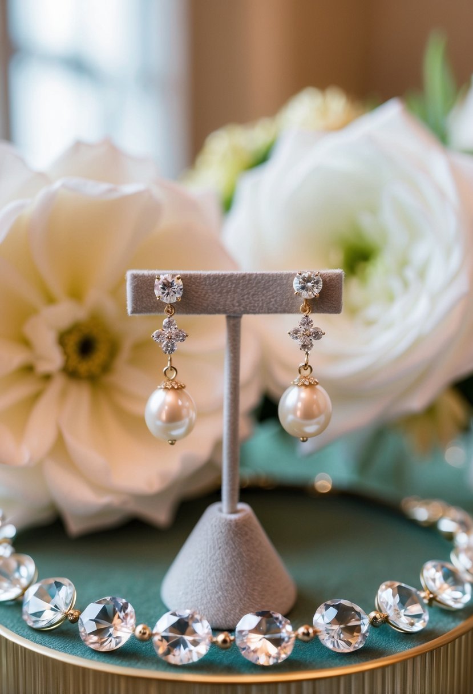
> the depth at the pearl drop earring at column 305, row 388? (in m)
About 0.195m.
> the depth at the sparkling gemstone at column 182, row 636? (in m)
About 0.189m.
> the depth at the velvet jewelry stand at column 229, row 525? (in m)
About 0.205m.
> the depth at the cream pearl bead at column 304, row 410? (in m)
About 0.192m.
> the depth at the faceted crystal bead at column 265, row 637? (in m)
About 0.189m.
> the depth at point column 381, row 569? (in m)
About 0.234m.
